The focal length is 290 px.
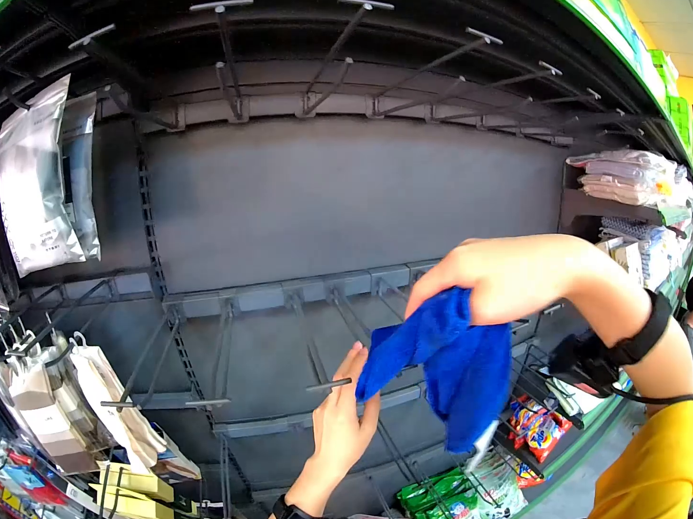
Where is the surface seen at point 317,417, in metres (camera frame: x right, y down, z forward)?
(-0.033, 0.180, 0.299)

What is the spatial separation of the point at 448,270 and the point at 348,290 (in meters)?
0.284

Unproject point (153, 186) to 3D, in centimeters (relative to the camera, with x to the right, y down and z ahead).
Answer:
(-27.8, -10.5, 34.7)

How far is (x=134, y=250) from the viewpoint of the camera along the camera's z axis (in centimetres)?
36.6

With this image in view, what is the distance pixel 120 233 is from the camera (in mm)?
354

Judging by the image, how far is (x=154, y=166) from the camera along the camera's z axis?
33.9 cm

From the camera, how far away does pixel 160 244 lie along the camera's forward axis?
378 millimetres

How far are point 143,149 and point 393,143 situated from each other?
377 millimetres

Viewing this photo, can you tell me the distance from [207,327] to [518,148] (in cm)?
67.4

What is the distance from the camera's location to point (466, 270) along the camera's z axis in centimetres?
16.5

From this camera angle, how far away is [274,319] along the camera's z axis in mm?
451

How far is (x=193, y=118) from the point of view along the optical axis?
1.034ft

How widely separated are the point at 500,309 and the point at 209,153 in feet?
1.274

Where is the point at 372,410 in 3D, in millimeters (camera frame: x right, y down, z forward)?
(28, 167, 292)

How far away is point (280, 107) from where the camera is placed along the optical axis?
13.27 inches

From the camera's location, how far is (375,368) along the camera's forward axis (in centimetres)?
19.6
